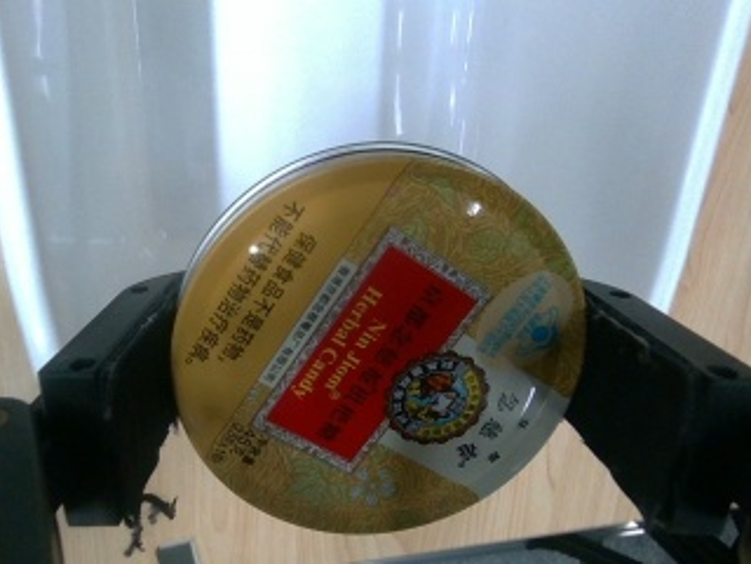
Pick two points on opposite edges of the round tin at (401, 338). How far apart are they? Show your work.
True size ≈ 6.7 cm
Edge pixels: (174, 338), (583, 338)
Size in pixels = 583 − 174 = 409 px
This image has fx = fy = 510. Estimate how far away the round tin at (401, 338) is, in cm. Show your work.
Depth = focal length × true size / size in pixels = 510 × 6.7 / 409 = 8.4 cm
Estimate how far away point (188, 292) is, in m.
0.079
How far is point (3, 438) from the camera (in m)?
0.061
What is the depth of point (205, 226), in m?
0.248
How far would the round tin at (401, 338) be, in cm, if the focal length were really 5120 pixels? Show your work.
Depth = focal length × true size / size in pixels = 5120 × 6.7 / 409 = 83.9 cm
